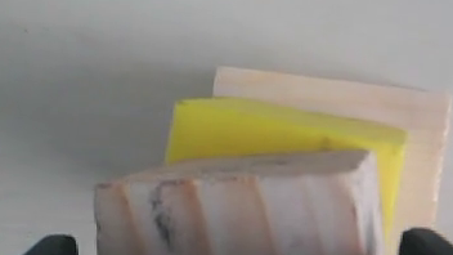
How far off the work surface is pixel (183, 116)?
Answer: Approximately 0.143 meters
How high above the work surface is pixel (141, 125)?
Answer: Approximately 0.000 meters
